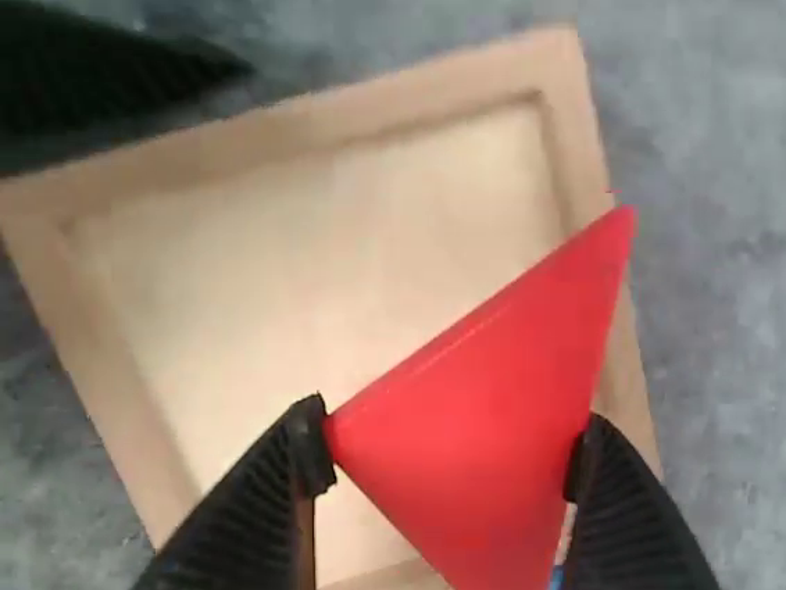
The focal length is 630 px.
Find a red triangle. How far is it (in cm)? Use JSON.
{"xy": [458, 440], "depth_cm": 11.2}
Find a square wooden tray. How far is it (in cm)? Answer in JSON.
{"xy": [217, 271], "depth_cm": 14.2}
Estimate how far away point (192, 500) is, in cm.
15.4
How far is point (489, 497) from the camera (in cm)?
11.7
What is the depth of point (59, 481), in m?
0.147
